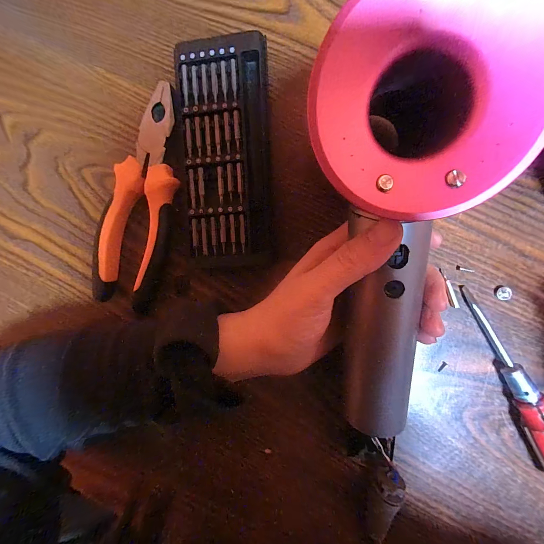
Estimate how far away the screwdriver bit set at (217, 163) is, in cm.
18.7
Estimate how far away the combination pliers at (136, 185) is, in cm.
19.2
